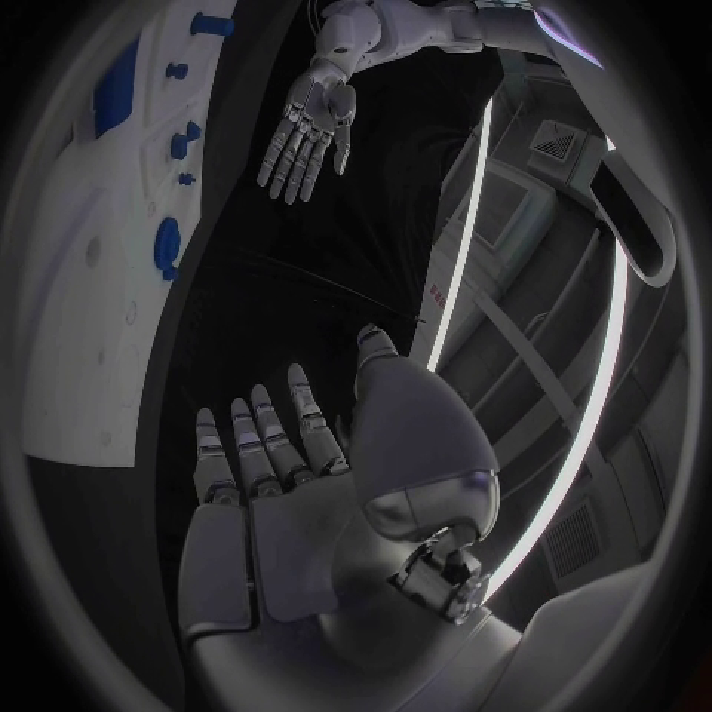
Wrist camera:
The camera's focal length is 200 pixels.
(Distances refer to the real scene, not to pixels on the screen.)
From the spot at pixel (475, 333) to the spot at pixel (214, 172) it is 247 centimeters.
The scene depth at the spot at pixel (508, 432) is 172 centimeters.
From the lens, the spot at pixel (214, 172) is about 31 centimeters away.
The distance between the camera and the spot at pixel (497, 287) comes out to 166 centimeters.
The spot at pixel (508, 432) and the spot at pixel (459, 215) sit about 216 centimeters from each other.
The photo places the spot at pixel (473, 396) at a depth of 203 centimeters.
